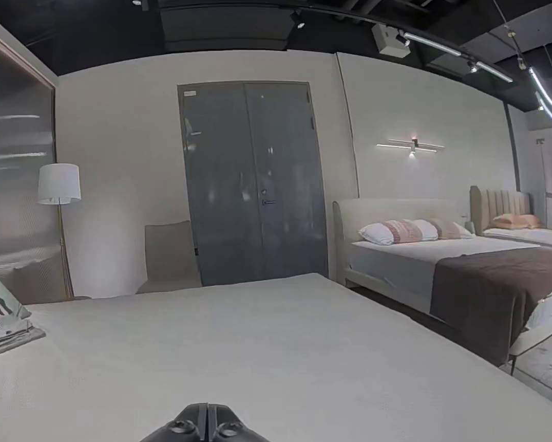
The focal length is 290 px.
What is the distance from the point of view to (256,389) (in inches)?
19.00

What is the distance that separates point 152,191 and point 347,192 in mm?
2121

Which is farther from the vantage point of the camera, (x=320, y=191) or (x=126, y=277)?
(x=320, y=191)

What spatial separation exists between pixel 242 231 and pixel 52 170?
1.893 metres

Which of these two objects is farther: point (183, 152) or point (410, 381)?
point (183, 152)

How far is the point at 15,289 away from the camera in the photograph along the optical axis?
1.509 m

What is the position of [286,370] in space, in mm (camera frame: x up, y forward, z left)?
(-306, 552, -31)

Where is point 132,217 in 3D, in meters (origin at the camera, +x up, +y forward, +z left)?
(0.078, 2.707, 1.425)

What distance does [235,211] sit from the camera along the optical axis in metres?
2.999

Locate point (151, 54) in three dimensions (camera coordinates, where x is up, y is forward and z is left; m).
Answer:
(1.928, 2.781, 1.251)

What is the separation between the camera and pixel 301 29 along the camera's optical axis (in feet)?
10.588

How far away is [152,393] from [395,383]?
0.476 meters

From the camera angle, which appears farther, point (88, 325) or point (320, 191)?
point (320, 191)

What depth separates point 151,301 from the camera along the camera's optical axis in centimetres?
113.5

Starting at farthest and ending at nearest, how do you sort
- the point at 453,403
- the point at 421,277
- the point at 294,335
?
the point at 421,277, the point at 294,335, the point at 453,403

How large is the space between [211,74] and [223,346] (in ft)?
9.935

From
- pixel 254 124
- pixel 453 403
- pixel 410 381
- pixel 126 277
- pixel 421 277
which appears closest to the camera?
pixel 453 403

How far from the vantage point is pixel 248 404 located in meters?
0.437

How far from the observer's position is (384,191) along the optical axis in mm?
3420

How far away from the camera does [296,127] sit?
3.179 m

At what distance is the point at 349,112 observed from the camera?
10.906 feet

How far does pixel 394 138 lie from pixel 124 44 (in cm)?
332.5

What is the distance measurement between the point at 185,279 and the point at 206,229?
1.027 meters
